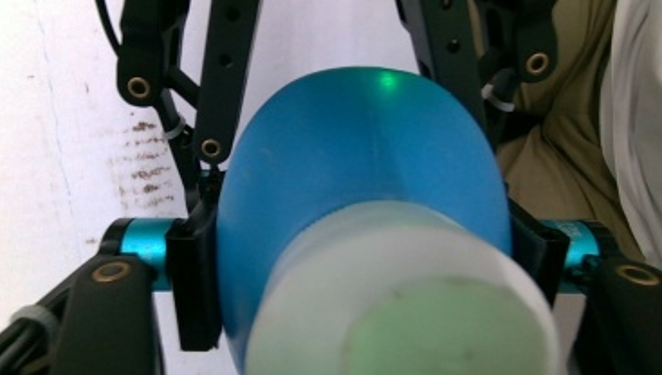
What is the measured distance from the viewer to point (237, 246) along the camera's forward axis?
76 millimetres

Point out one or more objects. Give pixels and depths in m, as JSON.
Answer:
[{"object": "pale round cap", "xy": [399, 332], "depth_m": 0.053}]

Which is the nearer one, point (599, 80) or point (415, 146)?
point (415, 146)

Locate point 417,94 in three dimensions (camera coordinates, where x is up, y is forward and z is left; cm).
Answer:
(1.8, 7.6, -1.7)

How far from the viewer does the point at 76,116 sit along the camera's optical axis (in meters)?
0.272

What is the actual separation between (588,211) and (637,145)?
7.9 cm

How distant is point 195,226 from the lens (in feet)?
0.269

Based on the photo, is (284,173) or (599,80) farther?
(599,80)

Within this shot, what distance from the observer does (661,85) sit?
1.139 feet

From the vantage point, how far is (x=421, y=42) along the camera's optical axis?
0.103 metres

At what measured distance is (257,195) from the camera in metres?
0.074

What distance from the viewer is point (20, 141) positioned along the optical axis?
27.1cm

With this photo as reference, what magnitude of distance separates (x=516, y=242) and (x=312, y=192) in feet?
0.166

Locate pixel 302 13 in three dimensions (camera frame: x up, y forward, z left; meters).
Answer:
(0.124, 0.278, 0.021)

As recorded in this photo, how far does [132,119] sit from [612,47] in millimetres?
441

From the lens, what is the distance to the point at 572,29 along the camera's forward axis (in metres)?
0.411

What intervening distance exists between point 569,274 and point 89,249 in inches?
12.04

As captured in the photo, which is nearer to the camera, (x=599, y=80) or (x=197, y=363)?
(x=197, y=363)
